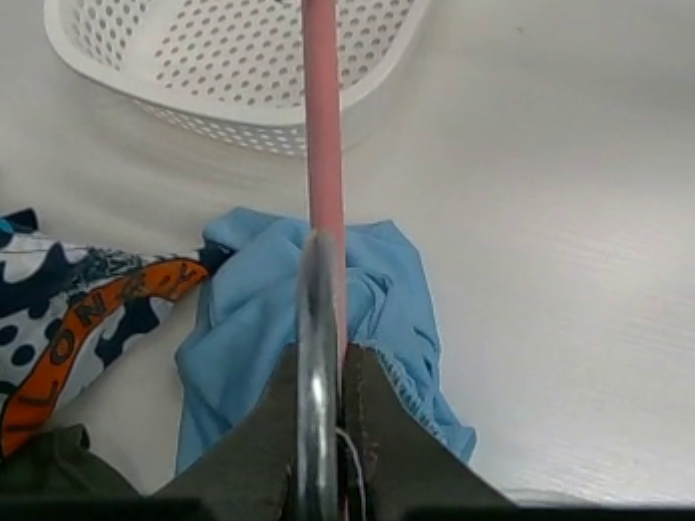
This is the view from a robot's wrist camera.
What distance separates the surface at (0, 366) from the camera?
The depth is 37.2 centimeters.
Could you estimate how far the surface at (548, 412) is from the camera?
Depth: 43.0 centimeters.
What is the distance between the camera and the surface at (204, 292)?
About 47.4 centimeters.
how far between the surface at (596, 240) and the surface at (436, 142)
roughly 12.0 centimeters
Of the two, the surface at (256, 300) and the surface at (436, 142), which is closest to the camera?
The surface at (256, 300), by the look of it.
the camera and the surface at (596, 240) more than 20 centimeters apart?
Yes
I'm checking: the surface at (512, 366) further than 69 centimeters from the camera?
No
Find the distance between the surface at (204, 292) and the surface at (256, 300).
Around 5.0 centimeters.
